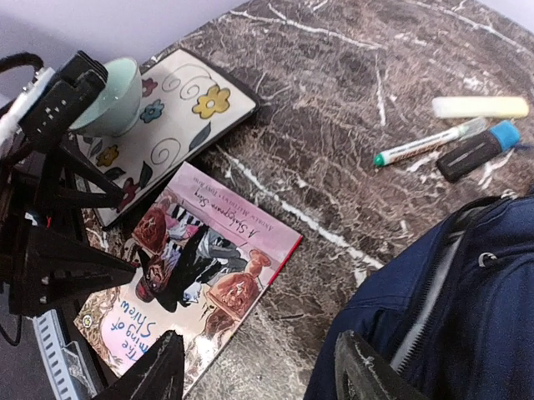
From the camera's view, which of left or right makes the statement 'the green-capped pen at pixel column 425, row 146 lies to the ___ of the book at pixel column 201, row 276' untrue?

left

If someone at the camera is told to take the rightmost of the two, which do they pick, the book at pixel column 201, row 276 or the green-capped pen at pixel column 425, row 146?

the green-capped pen

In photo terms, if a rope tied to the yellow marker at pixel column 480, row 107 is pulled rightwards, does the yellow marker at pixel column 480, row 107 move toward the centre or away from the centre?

away from the centre

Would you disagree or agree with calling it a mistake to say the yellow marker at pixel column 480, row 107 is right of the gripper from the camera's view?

disagree

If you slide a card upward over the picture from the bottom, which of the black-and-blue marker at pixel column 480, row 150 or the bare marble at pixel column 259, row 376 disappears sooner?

the bare marble

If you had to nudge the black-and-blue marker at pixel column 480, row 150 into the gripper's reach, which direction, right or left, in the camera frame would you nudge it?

left

